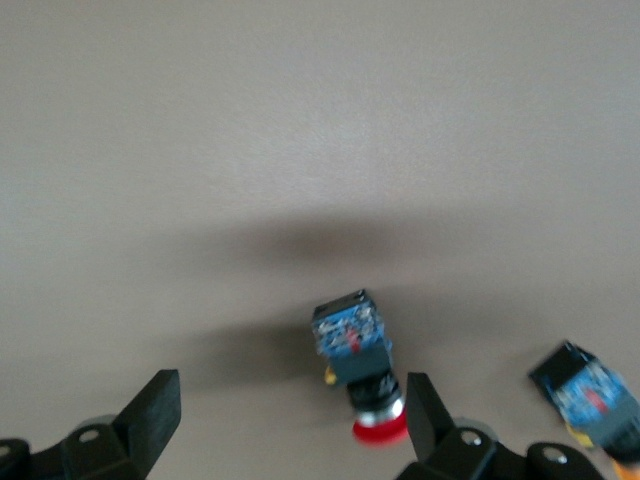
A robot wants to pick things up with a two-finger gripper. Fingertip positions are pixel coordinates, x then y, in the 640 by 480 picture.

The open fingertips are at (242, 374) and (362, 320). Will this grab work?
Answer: No

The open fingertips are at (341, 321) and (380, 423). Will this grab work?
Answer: No

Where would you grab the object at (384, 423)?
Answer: [[307, 373], [407, 349]]

